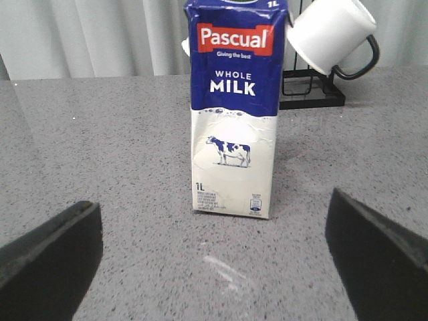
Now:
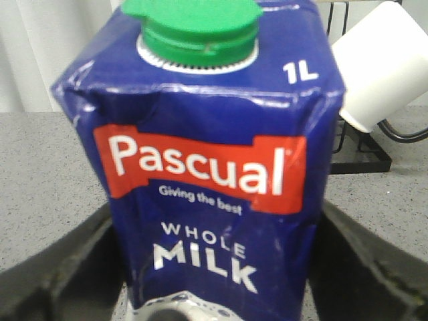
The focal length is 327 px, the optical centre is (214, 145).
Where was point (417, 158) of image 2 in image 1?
[366, 97]
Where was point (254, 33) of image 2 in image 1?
out of view
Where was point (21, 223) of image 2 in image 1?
[95, 137]
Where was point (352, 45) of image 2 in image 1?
[310, 13]
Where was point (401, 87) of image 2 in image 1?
[343, 40]
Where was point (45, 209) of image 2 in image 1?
[109, 130]
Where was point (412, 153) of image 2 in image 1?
[363, 95]
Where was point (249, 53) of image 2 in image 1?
out of view
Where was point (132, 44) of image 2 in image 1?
out of view
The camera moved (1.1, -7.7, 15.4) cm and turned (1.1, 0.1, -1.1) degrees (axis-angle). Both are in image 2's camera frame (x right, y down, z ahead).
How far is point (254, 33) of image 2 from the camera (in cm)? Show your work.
Same point in image 1: out of view, so can't triangulate
Depth ≈ 7.0 cm
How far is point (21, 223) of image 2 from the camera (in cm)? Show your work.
Same point in image 1: (95, 137)
Lens distortion: small
Without the rotation = (95, 137) rotated by (-1.1, -0.1, 1.1) degrees = (95, 141)
Parallax in y = 141 − 223 = -82 px
Pixels from centre = 141 − 145 = -4 px
Depth = (focal length × move down − pixels from centre × move ahead) / parallax = (327 × (-7.7) − (-4) × 15.4) / (-82) = (-2517.9 − (-61.6)) / (-82) = -2456.3 / (-82) = 30.0 cm
